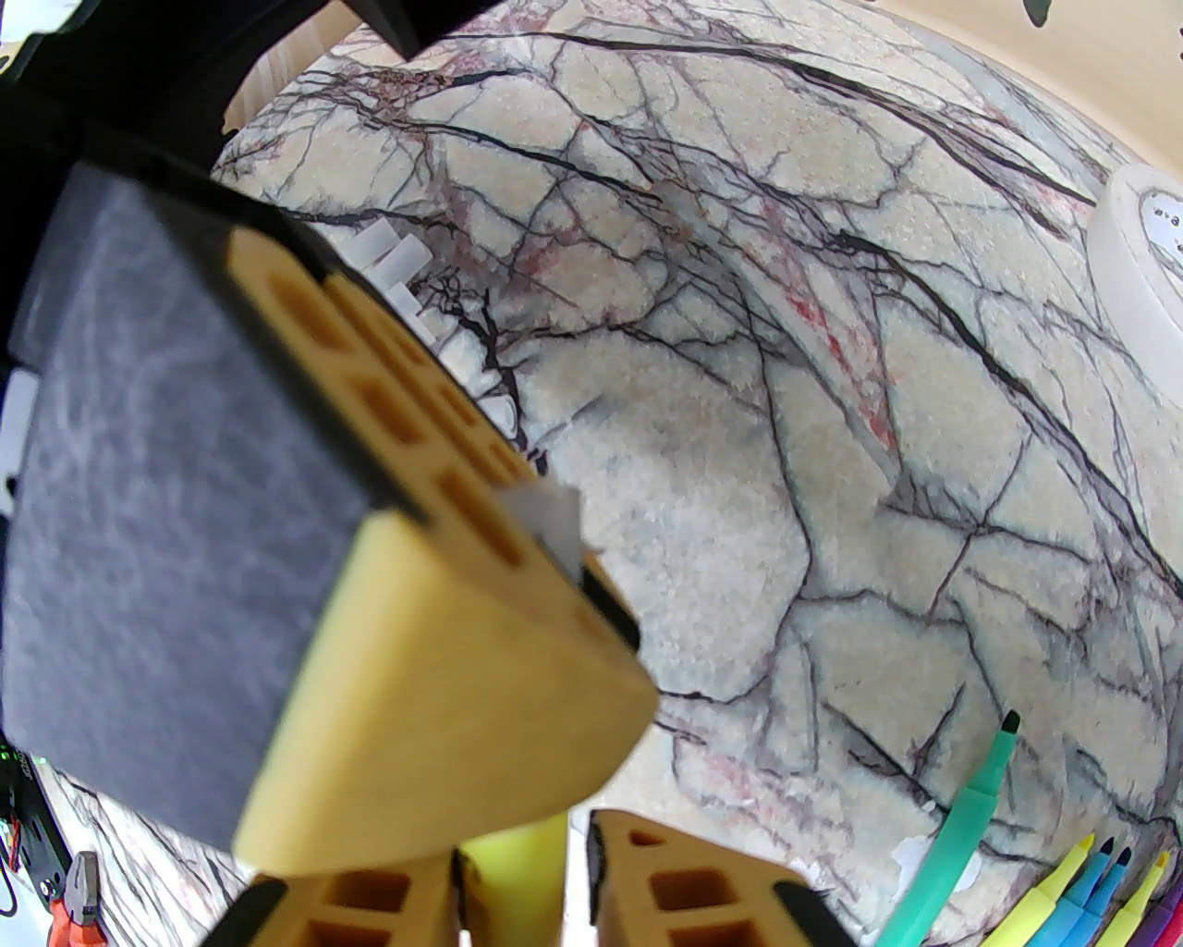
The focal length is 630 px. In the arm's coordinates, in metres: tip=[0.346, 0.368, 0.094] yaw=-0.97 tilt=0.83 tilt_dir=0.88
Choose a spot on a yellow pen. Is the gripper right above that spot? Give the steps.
Yellow pen: pixel (513, 888)
Where the gripper would land: (632, 733)
Offset right in the image ≈ 0.000 m
Offset up in the image ≈ -0.013 m
Image right, in the arm's axes = (cos(yaw), sin(yaw)) = (cos(-0.97), sin(-0.97)) = (0.565, -0.825)
Image up, in the arm's axes = (-sin(yaw), cos(yaw)) = (0.825, 0.565)
Move = offset right × image right + offset up × image up = 0.000 × (0.565, -0.825) + (-0.013) × (0.825, 0.565) = (-0.011, -0.007) m
Goal = tip + move = (0.346, 0.368) + (-0.011, -0.007) = (0.335, 0.361) m
Length of the move = √((-0.011)² + (-0.007)²) = 0.013 m
Lined up (within 0.02 m)? 0.013 < 0.02, so yes
